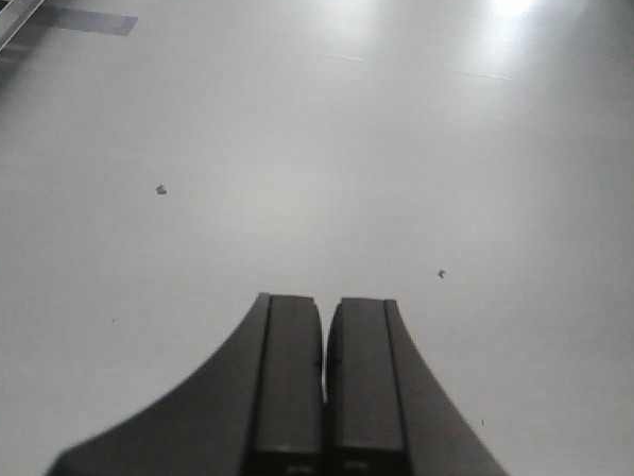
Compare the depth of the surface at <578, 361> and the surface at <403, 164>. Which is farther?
surface at <403, 164>

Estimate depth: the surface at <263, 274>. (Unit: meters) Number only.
1.22

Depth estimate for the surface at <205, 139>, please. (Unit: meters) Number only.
1.49

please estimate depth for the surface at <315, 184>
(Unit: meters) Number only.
1.43

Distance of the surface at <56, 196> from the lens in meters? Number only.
1.31

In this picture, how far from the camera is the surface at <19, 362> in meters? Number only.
1.05

